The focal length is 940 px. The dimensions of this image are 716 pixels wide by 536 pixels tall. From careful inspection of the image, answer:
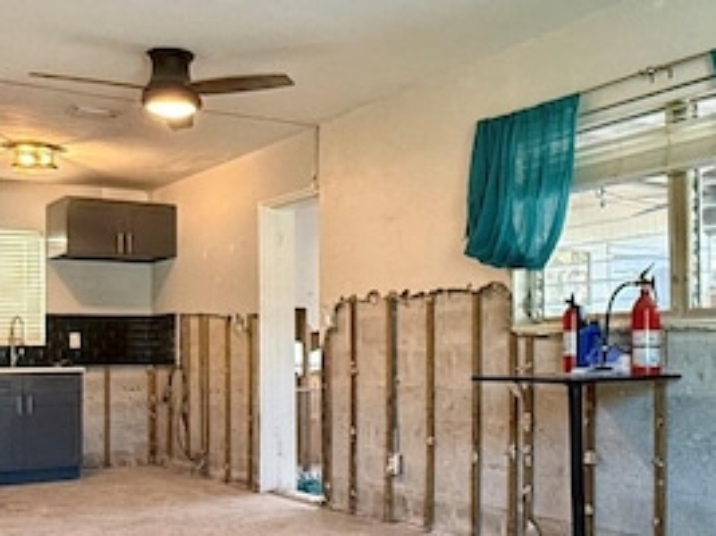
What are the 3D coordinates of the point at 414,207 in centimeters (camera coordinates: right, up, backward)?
(36, 36, -587)

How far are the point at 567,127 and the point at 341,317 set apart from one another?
2394 mm

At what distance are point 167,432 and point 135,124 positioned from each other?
3461 millimetres

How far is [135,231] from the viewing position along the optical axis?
9.03 m

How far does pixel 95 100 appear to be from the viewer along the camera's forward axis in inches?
254

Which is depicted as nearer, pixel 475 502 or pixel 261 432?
pixel 475 502

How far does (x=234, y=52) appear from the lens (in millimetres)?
5409

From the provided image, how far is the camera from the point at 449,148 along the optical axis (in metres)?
5.62

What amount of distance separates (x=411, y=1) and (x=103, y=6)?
1.48m

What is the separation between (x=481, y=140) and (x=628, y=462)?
6.31ft

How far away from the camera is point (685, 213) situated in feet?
13.7

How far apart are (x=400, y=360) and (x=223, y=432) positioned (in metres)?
2.81

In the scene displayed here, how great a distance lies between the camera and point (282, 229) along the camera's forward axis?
7.82 m

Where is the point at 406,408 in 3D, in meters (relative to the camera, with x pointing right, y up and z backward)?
(0.31, -0.89, -5.89)

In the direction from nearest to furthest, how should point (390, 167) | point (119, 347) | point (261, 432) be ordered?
point (390, 167) < point (261, 432) < point (119, 347)

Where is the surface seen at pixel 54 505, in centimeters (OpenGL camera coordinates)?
(-220, -175, -695)

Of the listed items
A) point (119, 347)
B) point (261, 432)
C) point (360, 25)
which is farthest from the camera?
point (119, 347)

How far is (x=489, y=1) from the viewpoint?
456cm

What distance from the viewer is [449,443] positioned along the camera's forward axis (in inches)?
217

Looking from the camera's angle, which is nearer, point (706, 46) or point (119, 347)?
point (706, 46)

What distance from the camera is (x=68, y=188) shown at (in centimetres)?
948

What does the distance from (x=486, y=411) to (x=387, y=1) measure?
224 cm

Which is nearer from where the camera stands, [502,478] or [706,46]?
[706,46]
